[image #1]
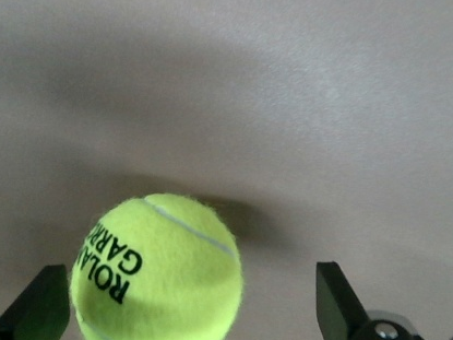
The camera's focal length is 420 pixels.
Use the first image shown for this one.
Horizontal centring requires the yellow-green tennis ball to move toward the right.
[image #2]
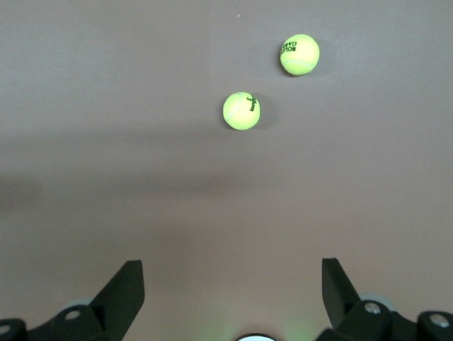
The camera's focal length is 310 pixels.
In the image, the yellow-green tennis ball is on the right.
